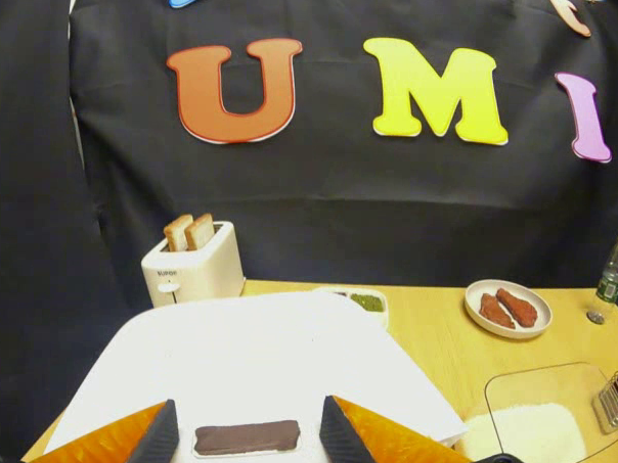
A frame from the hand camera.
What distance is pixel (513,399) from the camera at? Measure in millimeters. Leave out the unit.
320
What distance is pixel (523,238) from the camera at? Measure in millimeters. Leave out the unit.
700
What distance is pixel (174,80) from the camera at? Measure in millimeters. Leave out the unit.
635
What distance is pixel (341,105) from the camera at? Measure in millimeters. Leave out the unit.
655
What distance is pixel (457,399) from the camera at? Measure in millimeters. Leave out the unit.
347
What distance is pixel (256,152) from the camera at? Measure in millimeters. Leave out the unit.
681
